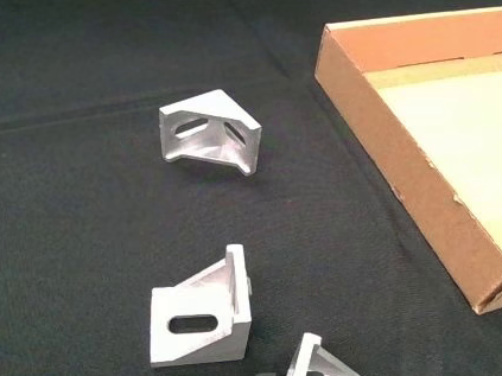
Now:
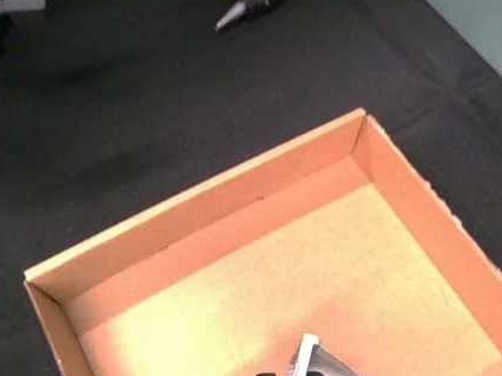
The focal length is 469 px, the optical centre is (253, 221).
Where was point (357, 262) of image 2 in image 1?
out of view
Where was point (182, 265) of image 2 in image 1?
[408, 79]
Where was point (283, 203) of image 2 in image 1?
[478, 65]
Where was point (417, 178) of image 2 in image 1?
out of view
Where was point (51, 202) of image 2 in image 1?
[307, 31]
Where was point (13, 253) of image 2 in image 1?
[282, 50]
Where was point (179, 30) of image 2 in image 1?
out of view
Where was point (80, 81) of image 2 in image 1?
out of view
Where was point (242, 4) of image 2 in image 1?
out of view
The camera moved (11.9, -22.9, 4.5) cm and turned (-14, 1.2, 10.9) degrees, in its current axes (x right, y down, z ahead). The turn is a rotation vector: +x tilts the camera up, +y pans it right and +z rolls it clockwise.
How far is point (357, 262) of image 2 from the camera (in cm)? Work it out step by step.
In image 1: out of view, so can't triangulate
Depth by eye: about 27.0 cm
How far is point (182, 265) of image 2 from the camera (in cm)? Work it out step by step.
In image 1: (408, 79)
Lens distortion: small
Corrected for the turn = (408, 79) rotated by (14, -1.2, -10.9) degrees = (371, -88)
Disparity in y = -88 - 265 = -353 px
Pixels from centre = -88 - 221 = -309 px
Depth = (focal length * move down - pixels from centre * move ahead) / disparity = (469 * (-22.9) - (-309) * 4.5) / (-353) = (-10740.1 - (-1390.5)) / (-353) = -9349.6 / (-353) = 26.5 cm
